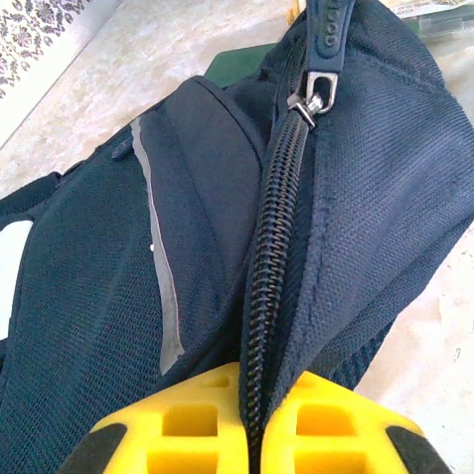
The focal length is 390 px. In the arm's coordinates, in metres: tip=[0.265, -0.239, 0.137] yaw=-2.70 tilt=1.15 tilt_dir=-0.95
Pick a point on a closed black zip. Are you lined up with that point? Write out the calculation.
Closed black zip: at (273, 248)
Going straight down, the gripper lands at: (347, 463)
Error right in the picture ≈ 0.013 m (as if seen from straight overhead; perspective puts the point's pixel left of the landing spot)
Error up in the picture ≈ 0.019 m
Picture right, in the arm's axes = (cos(yaw), sin(yaw)) = (cos(-2.70), sin(-2.70)) = (-0.904, -0.427)
Picture up, in the arm's axes = (-sin(yaw), cos(yaw)) = (0.427, -0.904)
Move = error right · picture right + error up · picture up = 0.013 · (-0.904, -0.427) + 0.019 · (0.427, -0.904) = (-0.004, -0.023) m
Goal = tip + move = (0.265, -0.239) + (-0.004, -0.023) = (0.261, -0.262) m
Distance to move = √((-0.004)² + (-0.023)²) = 0.023 m
Lined up (within 0.02 m)? 0.023 ≥ 0.02, so no
